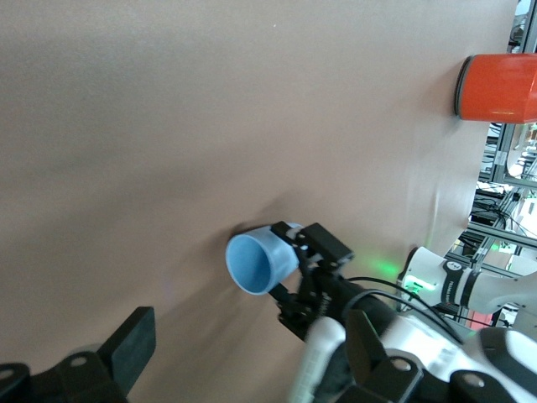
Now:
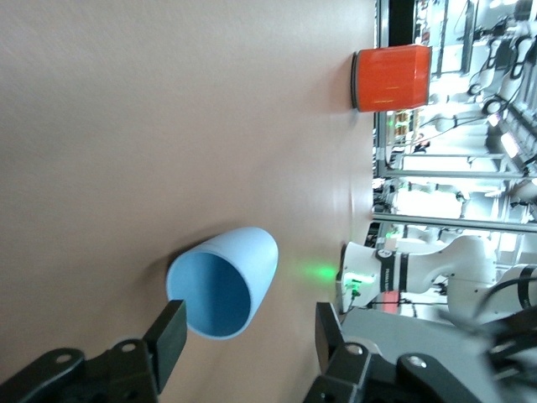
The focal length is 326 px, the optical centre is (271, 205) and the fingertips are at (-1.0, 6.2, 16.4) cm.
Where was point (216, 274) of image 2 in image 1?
[260, 258]
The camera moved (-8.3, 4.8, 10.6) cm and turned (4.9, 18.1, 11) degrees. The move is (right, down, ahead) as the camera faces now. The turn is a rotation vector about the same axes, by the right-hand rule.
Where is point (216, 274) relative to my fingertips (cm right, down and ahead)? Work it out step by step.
In image 1: (260, 258)
Lens distortion: small
Without the rotation = (260, 258) rotated by (-4.9, -18.1, -11) degrees = (166, 303)
Disparity in x = 166 − 216 = -50 px
Pixels from centre = 166 − 271 = -105 px
Depth = (focal length × move right − pixels from centre × move ahead) ÷ disparity = (326 × (-8.3) − (-105) × 10.6) ÷ (-50) = (-2705.8 − (-1113)) ÷ (-50) = -1592.8 ÷ (-50) = 31.9 cm
Right of the camera = (x − centre x) × depth ÷ focal length = (216 − 271) × 31.9 ÷ 326 = -5.4 cm
Down from the camera = (y − centre y) × depth ÷ focal length = (274 − 205) × 31.9 ÷ 326 = 6.8 cm
From the fingertips = (right, down, depth) − fingertips = (-5.4, 6.8, 31.9) − (-1.0, 6.2, 16.4) = (-4.4, 0.6, 15.5) cm
Between the fingers? no
